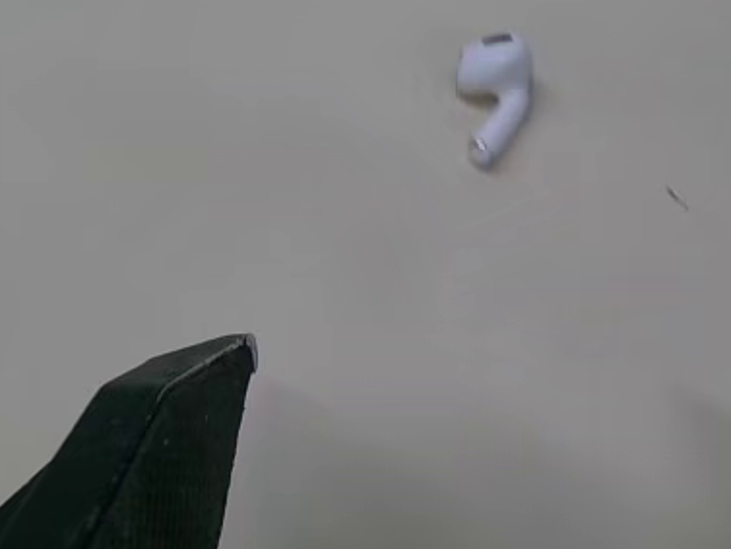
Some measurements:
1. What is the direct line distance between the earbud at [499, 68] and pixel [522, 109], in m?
0.011 meters
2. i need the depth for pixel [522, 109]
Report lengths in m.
0.183 meters
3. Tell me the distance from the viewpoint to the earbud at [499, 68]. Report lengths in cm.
18.2 centimeters
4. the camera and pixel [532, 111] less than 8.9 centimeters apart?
no
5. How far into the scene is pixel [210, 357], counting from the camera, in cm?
9.2 centimeters
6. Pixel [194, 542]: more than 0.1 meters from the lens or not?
no
